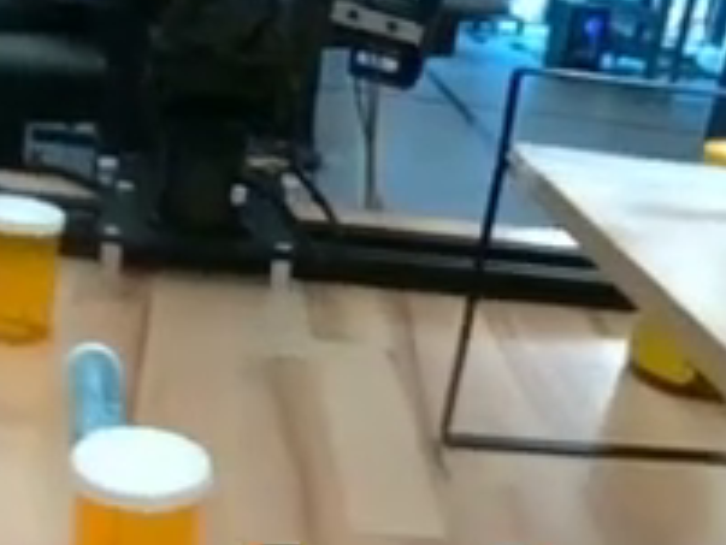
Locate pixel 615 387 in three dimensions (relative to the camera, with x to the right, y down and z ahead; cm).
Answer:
(14.2, 6.7, 66.8)

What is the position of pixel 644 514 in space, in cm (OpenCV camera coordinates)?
(12.6, 11.0, 52.8)

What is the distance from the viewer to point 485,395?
2.064ft

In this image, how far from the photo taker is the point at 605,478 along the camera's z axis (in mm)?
557

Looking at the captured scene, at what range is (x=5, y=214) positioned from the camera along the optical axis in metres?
0.588

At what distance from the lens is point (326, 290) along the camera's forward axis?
2.447 ft

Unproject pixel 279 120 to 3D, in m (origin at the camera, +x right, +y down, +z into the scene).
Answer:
(-0.054, -0.094, 0.754)

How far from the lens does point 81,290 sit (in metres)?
0.683

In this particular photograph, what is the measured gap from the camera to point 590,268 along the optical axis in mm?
822

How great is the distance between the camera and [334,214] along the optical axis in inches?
31.71

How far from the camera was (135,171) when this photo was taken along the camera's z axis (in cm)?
81.1

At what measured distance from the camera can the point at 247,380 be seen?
59.8 centimetres
